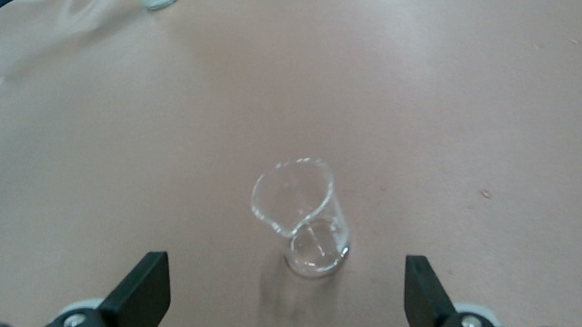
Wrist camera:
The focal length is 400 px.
What is the projected distance from the fingertips to the cup located at <295, 198> along the approach direction (millimeters)? Digits only. 131
